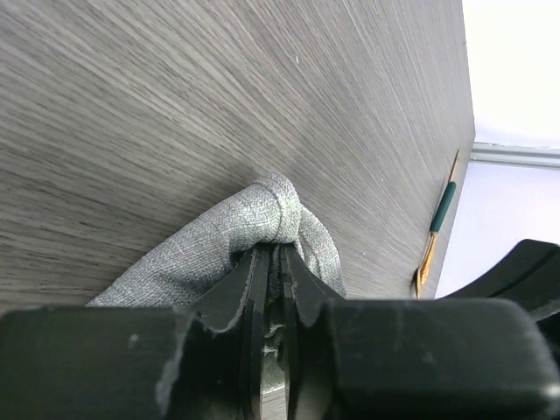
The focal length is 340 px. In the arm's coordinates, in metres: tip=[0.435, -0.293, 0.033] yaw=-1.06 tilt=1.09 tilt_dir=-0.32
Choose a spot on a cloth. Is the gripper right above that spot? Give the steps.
Cloth: pixel (181, 269)
Spot straight below the gripper: (242, 246)
Error right in the image ≈ -0.044 m
Error up in the image ≈ 0.006 m (measured in the arm's xy plane; from this camera angle, the point appears below the landing spot)
Image right, in the arm's axes = (cos(yaw), sin(yaw)) = (cos(-1.06), sin(-1.06)) = (0.489, -0.872)
Image up, in the arm's axes = (-sin(yaw), cos(yaw)) = (0.872, 0.489)
Move = error right × image right + error up × image up = -0.044 × (0.489, -0.872) + 0.006 × (0.872, 0.489) = (-0.016, 0.041) m
Goal = tip + move = (0.435, -0.293) + (-0.016, 0.041) = (0.419, -0.252) m
Distance to move = √((-0.016)² + 0.041²) = 0.044 m
Lined up (within 0.02 m)? 0.044 ≥ 0.02, so no
